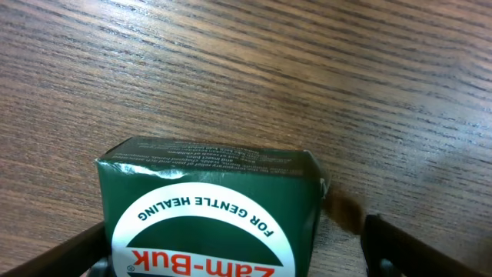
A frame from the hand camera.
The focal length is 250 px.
1. How far must the fingertips go to be at the label at pixel (185,199)?
1.2 in.
2. how far do my fingers have to go to hit the green Zam-Buk box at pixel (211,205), each way
Left by 0.4 in / up by 0.9 in / back by 0.5 in.
